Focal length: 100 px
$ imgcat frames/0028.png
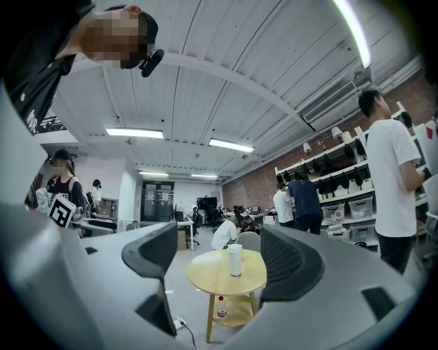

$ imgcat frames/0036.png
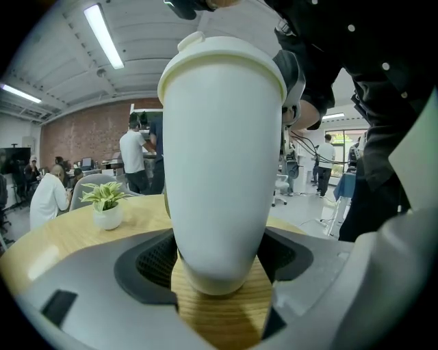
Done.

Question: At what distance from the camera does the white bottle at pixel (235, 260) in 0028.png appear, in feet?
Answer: 1.7

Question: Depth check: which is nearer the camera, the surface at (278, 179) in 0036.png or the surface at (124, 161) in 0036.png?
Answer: surface at (124, 161) in 0036.png

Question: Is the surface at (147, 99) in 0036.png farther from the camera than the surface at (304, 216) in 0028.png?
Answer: Yes

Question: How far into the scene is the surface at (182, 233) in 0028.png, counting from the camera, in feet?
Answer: 8.1

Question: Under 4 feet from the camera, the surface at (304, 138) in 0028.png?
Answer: No

